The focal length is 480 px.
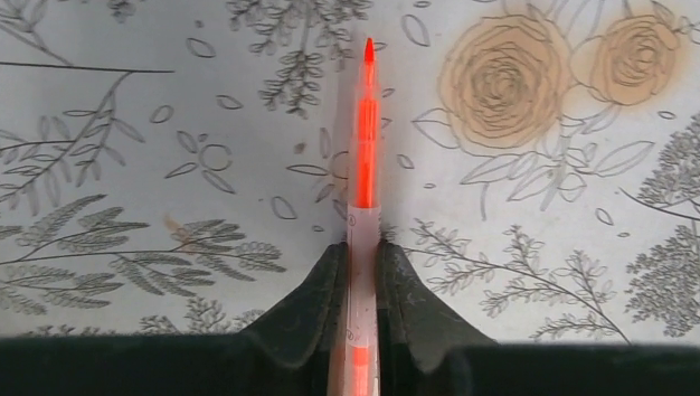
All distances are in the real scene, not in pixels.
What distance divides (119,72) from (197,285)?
6.5 centimetres

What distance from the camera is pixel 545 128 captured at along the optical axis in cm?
14.2

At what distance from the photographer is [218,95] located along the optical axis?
0.130m

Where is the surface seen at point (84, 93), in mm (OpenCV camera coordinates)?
(-68, -27, 126)

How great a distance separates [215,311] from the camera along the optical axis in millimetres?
154

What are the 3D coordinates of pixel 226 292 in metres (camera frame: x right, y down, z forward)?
(-0.038, 0.029, 0.152)

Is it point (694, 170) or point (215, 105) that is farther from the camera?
point (694, 170)

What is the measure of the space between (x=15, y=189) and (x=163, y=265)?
0.143ft

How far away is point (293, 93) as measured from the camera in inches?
5.18

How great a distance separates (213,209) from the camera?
142 millimetres

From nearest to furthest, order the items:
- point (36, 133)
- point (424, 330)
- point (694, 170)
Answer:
point (424, 330) < point (36, 133) < point (694, 170)

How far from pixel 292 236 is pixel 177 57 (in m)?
0.059

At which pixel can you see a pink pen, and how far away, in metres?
[366,134], 0.136 metres

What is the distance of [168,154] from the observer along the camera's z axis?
0.134m

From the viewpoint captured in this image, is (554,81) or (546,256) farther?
(546,256)

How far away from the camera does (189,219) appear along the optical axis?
14.2cm

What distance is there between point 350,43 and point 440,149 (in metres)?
0.040

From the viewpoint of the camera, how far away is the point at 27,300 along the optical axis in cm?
14.6
